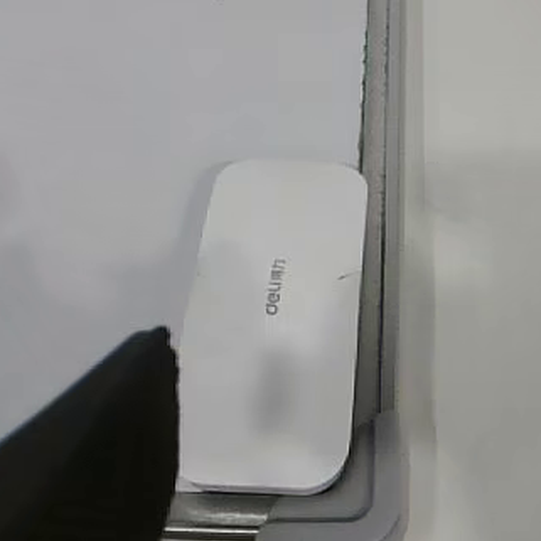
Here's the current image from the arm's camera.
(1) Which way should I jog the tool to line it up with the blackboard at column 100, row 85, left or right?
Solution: Left.
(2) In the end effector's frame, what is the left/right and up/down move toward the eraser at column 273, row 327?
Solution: Left by 3.6 centimetres; down by 8.7 centimetres.
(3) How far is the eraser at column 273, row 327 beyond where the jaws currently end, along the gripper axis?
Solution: 15.1 centimetres.
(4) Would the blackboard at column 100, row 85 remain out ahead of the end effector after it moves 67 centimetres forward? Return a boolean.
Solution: False
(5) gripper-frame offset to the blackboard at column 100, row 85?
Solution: Left by 13.0 centimetres; down by 3.9 centimetres; forward by 29.2 centimetres.
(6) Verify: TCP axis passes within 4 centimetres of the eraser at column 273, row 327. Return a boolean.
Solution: False
